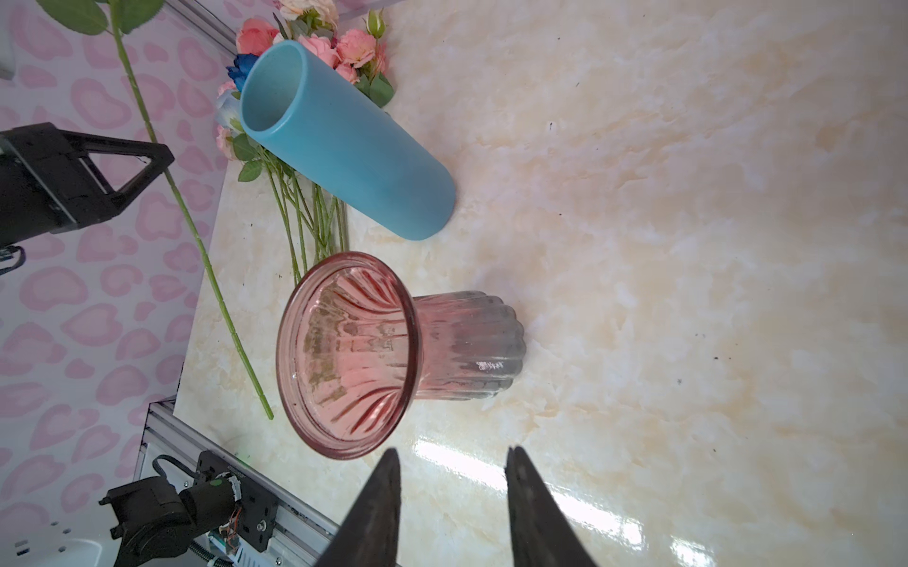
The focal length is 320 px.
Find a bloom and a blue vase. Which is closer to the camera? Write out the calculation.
Bloom: pixel (354, 44), depth ≈ 43.9 cm
Blue vase: pixel (310, 116), depth ≈ 21.9 cm
Compare the depths: 21.9 < 43.9
Answer: blue vase
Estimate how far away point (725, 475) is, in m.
0.252
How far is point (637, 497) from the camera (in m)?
0.275
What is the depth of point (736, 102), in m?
0.282
